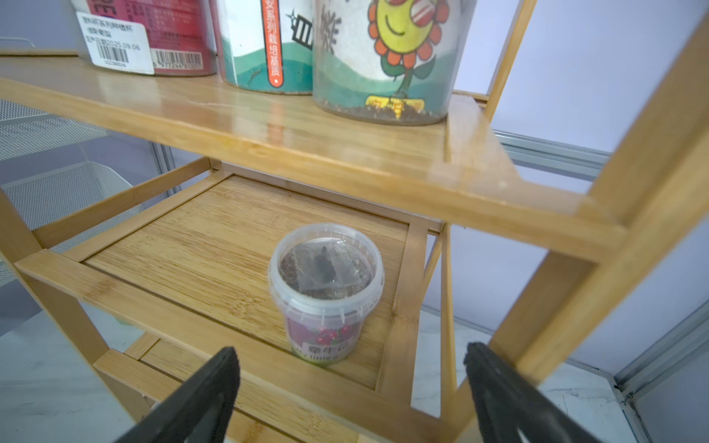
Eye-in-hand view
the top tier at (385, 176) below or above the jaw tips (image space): Above.
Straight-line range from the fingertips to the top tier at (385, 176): 0.068 metres.
